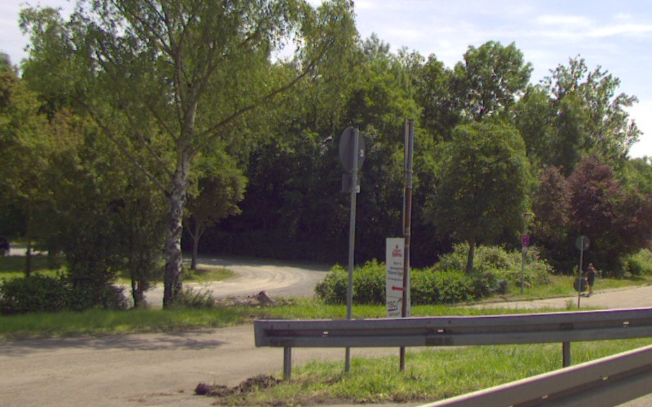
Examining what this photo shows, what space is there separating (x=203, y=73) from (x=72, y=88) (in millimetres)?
3548

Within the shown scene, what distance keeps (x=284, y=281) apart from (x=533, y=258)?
53.5 feet

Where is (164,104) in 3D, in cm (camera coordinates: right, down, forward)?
(-376, -222, 1613)

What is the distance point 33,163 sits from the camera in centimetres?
2445

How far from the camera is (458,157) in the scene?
3641 cm

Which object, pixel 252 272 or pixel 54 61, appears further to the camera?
pixel 252 272

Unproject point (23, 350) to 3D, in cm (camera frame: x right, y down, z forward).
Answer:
(-497, 233, 1125)

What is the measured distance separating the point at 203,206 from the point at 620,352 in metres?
29.9

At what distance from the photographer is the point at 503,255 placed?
41468mm

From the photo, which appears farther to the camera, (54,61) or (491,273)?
(491,273)

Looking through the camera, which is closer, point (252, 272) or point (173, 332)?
point (173, 332)

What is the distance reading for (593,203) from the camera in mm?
51939

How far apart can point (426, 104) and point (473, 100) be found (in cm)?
478

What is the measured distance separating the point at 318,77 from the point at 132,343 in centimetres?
752

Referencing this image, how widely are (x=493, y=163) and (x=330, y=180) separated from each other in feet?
51.6

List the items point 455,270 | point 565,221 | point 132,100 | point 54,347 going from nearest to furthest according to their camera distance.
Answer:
point 54,347 < point 132,100 < point 455,270 < point 565,221

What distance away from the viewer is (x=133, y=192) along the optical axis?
27.5 meters

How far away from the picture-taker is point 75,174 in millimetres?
25912

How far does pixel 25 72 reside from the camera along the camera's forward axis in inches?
696

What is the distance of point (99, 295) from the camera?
24539 mm

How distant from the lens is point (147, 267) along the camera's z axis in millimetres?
25967

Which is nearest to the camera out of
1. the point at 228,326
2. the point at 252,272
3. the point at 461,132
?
the point at 228,326

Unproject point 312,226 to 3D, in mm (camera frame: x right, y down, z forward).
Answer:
(-962, 1702, 51909)
